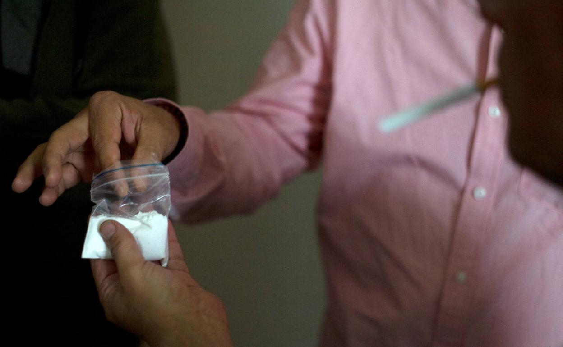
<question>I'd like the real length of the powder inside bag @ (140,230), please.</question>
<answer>about 6.0 cm</answer>
